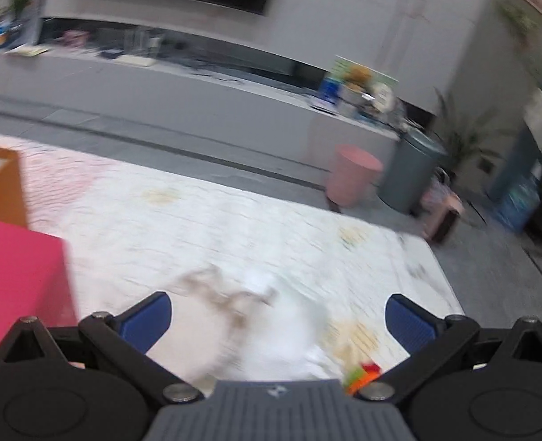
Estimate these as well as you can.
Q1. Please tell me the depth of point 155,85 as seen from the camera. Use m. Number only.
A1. 1.50

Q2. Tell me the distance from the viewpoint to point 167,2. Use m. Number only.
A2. 1.45

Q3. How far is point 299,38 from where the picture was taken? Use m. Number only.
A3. 1.61

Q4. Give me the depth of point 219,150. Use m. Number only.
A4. 1.62

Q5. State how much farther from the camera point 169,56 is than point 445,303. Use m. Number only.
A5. 1.14

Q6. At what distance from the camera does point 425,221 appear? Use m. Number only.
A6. 1.69

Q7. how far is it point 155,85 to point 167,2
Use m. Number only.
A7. 0.50

